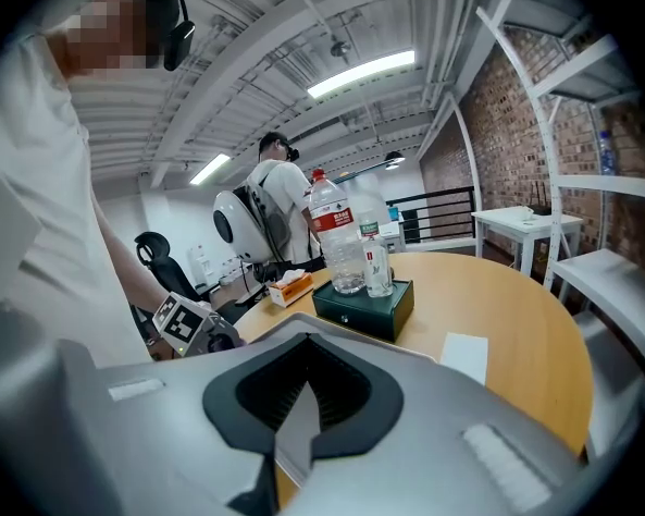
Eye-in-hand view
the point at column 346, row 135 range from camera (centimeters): 329.4
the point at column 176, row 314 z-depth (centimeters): 19.3
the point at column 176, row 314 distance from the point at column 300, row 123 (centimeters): 331.9
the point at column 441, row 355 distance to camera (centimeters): 25.0
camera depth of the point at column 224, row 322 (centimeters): 28.1
